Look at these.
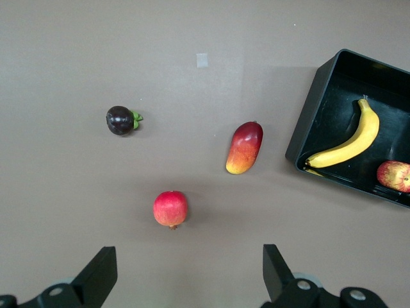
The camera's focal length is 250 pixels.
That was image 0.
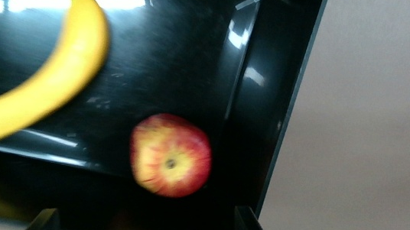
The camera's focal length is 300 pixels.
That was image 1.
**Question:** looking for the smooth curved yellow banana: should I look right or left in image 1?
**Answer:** Left.

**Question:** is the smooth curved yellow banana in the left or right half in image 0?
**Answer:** Right.

